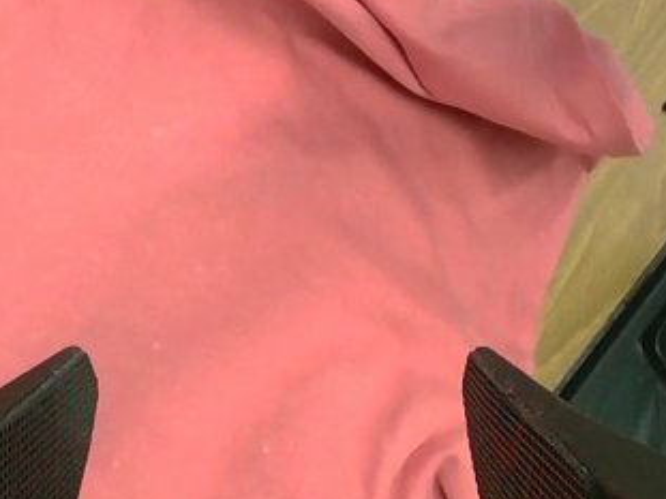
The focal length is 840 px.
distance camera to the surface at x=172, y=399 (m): 0.286
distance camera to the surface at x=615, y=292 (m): 0.434
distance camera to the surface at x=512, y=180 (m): 0.405
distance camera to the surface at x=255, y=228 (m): 0.322
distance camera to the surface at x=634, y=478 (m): 0.089
